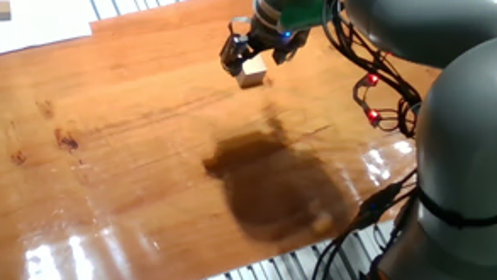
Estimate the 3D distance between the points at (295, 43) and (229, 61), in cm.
12.8
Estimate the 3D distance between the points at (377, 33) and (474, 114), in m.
0.19
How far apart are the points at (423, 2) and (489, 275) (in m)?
0.31
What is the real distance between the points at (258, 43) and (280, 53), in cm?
10.4
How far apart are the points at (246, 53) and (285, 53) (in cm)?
8.9
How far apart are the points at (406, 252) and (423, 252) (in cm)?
3.1
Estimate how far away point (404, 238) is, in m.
0.92
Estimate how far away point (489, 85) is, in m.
0.70
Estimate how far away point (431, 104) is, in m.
0.74
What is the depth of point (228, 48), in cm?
125.9
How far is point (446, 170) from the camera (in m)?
0.75
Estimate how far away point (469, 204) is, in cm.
76.9
